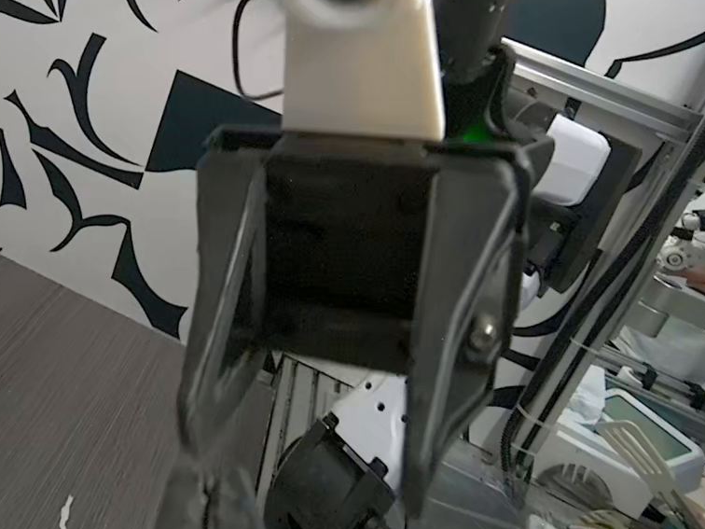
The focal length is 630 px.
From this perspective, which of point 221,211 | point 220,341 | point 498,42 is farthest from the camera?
point 498,42

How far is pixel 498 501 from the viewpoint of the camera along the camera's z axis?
0.827 m

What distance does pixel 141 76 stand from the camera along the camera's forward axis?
0.731 meters

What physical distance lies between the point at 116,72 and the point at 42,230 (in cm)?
24.4

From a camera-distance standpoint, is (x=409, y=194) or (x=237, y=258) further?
(x=409, y=194)

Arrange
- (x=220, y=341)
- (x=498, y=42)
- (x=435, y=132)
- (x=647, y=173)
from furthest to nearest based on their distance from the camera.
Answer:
(x=647, y=173)
(x=498, y=42)
(x=435, y=132)
(x=220, y=341)

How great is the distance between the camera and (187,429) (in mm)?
135

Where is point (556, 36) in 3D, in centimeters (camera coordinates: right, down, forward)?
(21.2, -23.4, 71.7)

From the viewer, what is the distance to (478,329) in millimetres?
188

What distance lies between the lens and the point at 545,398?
853 mm

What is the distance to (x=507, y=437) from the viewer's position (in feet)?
2.879

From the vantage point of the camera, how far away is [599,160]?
49.7 cm

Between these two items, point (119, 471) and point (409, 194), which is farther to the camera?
point (119, 471)

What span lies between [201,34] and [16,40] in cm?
25.4

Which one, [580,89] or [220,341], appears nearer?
[220,341]

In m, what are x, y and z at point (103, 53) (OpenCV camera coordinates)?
(-0.311, -0.247, 0.718)

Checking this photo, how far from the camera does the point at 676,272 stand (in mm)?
813

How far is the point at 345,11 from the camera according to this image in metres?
0.158

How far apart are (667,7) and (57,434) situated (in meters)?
0.733

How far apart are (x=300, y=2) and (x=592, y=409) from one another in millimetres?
882

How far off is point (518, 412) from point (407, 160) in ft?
2.390

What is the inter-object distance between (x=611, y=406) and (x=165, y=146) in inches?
26.77

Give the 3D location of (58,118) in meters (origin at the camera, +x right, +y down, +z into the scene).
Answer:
(-0.385, -0.177, 0.750)
